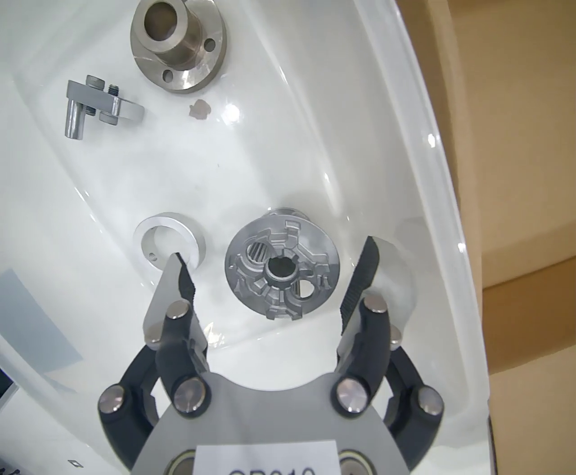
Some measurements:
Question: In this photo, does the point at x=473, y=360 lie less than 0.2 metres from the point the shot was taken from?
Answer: Yes.

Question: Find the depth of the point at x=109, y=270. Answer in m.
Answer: Its depth is about 0.190 metres.

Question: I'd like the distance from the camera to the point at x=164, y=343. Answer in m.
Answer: Close to 0.072 metres.

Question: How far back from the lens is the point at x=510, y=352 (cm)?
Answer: Roughly 12.6 centimetres from the viewpoint.

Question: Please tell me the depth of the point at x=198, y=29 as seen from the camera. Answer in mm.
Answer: Looks like 118 millimetres.

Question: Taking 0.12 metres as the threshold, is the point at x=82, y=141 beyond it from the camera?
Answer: Yes.

